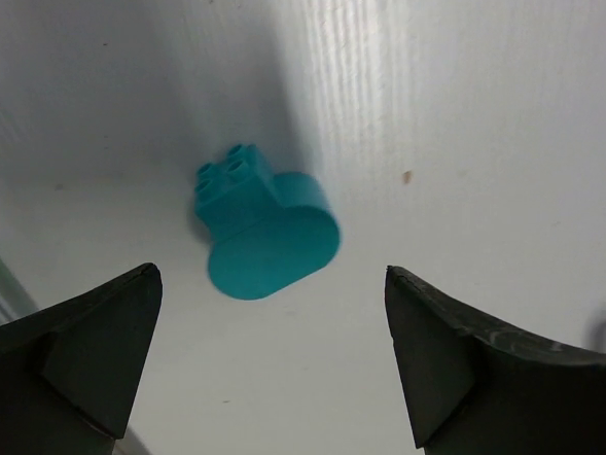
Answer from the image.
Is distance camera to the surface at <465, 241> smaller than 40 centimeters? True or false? true
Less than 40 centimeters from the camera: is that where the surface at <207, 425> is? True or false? true
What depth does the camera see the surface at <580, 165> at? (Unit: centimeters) 21.7
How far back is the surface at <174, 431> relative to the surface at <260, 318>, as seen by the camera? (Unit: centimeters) 5.1
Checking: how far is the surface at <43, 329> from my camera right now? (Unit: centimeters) 8.2
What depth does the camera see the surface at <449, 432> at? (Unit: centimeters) 9.1
